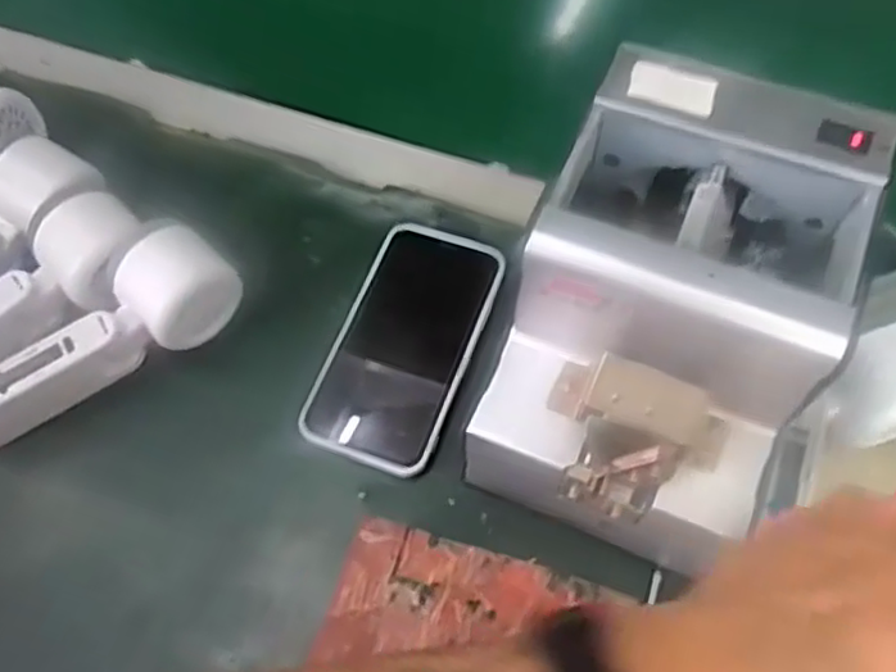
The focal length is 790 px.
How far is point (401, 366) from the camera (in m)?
0.44
